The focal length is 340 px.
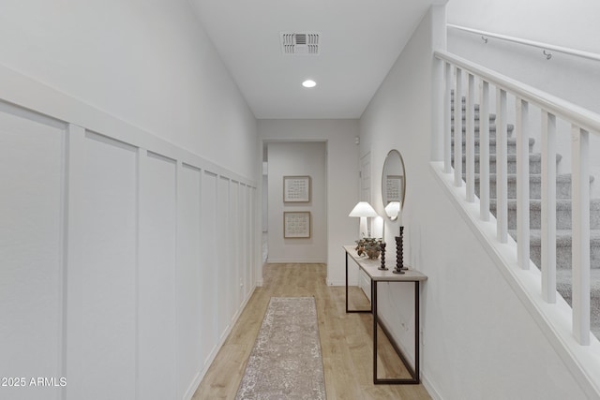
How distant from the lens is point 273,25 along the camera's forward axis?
244cm

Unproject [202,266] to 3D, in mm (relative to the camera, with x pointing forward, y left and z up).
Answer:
(2344, 678, -465)

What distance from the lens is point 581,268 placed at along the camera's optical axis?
1030mm

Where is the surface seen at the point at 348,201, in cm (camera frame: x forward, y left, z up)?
(521, -75, -3)

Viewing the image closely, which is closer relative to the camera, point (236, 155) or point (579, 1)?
point (579, 1)

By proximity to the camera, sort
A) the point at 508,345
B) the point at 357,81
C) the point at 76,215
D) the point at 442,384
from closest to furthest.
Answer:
the point at 76,215
the point at 508,345
the point at 442,384
the point at 357,81

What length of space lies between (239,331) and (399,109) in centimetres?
256

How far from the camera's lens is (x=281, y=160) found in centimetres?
720

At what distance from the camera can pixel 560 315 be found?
1124mm

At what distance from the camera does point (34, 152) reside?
0.87 meters

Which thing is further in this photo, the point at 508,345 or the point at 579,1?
the point at 579,1

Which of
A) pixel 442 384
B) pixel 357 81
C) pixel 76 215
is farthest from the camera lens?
pixel 357 81

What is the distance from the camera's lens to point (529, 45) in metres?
2.62

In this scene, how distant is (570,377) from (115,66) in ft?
6.17

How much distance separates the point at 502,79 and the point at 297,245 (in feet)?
19.6

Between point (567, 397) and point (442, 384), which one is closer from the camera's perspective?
point (567, 397)

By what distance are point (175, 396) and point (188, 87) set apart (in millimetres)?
1805

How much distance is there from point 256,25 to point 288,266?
4994 mm

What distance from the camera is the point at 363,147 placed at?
4812 mm

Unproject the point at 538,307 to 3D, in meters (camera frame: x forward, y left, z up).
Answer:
(1.18, -0.84, -0.38)

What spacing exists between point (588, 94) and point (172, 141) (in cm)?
278

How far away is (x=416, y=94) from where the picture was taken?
252cm

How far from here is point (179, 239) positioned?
6.25 feet
